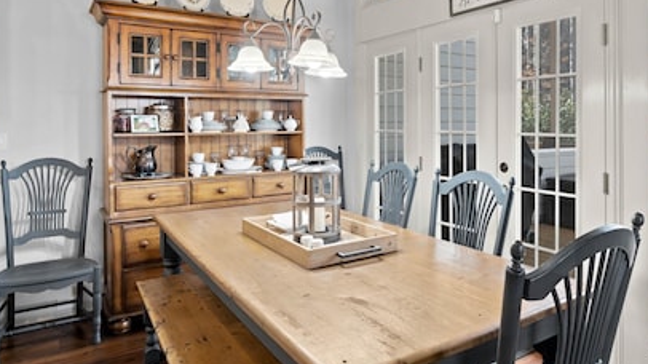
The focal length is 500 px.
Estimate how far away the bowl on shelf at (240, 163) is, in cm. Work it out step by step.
Edge pixels: (221, 165), (255, 163)
Actual size ≈ 26.2 cm
Size in the image = √((255 − 221)² + (165 − 163)²) = 34 px
Distance = focal length × actual size ÷ size in the image = 500 × 26.2 ÷ 34 = 385.3 cm
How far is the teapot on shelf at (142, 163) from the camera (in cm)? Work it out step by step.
Edge pixels: (144, 146), (144, 177)
Actual size ≈ 22.3 cm
Size in the image = 177 − 146 = 31 px
Distance = focal length × actual size ÷ size in the image = 500 × 22.3 ÷ 31 = 359.7 cm
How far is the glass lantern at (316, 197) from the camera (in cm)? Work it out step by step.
Edge pixels: (324, 160), (322, 243)
Actual size ≈ 34.5 cm
Size in the image = √((324 − 322)² + (243 − 160)²) = 83 px
Distance = focal length × actual size ÷ size in the image = 500 × 34.5 ÷ 83 = 207.8 cm
